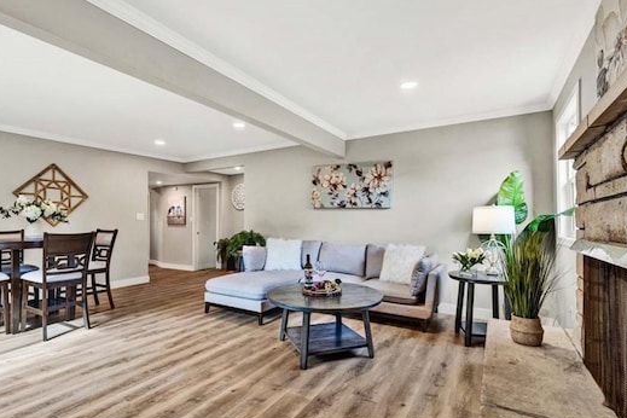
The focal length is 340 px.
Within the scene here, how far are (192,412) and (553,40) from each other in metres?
3.45

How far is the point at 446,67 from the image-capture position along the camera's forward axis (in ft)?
9.41

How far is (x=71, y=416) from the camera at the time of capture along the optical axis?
190cm

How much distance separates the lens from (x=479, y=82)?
3199 mm

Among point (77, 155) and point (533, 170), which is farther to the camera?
point (77, 155)

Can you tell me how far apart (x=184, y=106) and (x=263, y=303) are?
237cm

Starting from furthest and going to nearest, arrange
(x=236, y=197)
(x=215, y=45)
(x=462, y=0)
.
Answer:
(x=236, y=197)
(x=215, y=45)
(x=462, y=0)

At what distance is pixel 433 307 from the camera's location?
364cm

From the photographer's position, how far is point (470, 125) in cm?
415

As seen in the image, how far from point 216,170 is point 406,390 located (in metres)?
5.67

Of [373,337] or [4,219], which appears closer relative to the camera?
[373,337]

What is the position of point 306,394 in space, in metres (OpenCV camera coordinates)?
(-0.05, 1.23, 2.21)

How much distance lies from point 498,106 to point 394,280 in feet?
7.39

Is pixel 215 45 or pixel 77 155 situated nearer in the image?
pixel 215 45

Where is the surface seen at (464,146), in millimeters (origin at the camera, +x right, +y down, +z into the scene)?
(1826, -748, 4180)

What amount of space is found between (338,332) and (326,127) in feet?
8.53

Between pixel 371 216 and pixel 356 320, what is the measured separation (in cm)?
154

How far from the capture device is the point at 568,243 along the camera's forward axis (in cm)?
292

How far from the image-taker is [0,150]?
439 cm

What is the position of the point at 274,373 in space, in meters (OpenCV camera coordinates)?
(-0.29, 1.24, 2.50)

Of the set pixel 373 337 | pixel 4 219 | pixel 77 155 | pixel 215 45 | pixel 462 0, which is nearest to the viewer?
pixel 462 0

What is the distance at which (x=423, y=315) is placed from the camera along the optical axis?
340 cm

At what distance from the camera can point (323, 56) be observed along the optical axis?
266 cm
